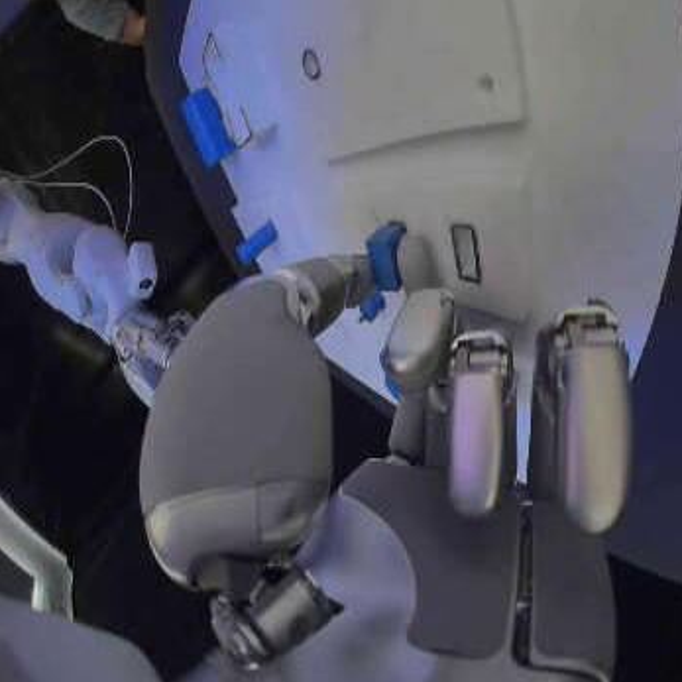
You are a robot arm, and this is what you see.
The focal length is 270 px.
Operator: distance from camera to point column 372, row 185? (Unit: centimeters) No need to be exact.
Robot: Approx. 12cm
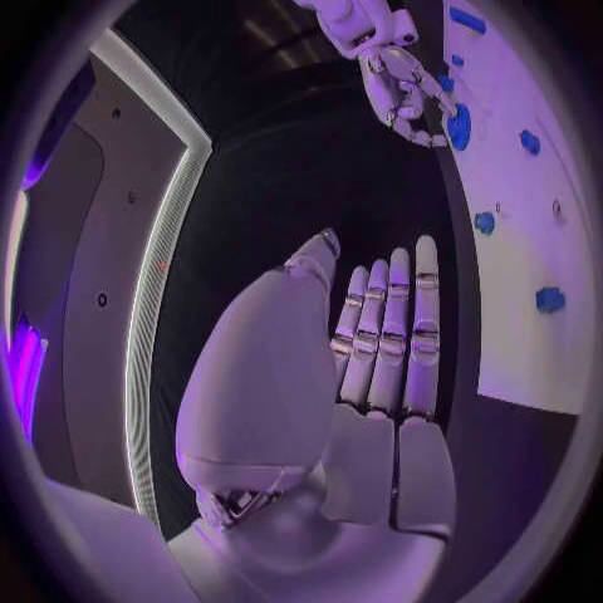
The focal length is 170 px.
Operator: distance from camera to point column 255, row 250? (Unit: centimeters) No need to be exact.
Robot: Approx. 72cm
